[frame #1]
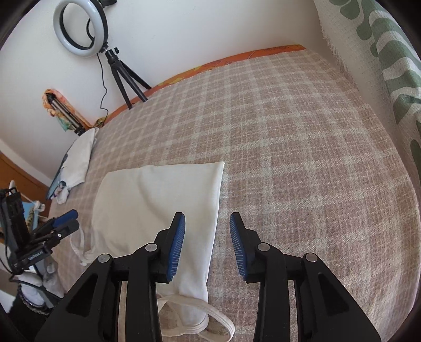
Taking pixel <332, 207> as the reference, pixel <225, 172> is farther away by 6.7cm.
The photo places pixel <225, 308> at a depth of 10.9cm.
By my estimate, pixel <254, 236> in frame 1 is 8.8cm from the camera.
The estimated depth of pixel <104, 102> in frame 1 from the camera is 50.3cm.
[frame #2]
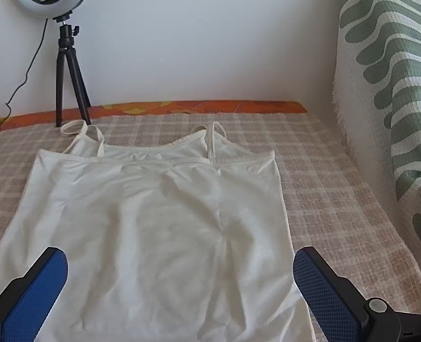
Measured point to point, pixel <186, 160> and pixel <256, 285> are 20.7cm apart.
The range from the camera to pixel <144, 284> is 23.1cm.
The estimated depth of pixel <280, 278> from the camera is 23.9cm.
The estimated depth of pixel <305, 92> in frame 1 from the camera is 18.9cm.
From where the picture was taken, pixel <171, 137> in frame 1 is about 25.6cm away.
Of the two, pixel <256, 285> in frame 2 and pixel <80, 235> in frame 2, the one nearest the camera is pixel <256, 285> in frame 2.
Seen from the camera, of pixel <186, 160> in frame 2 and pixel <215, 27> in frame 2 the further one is pixel <215, 27> in frame 2.
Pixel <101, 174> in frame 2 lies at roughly 35.1cm from the camera.
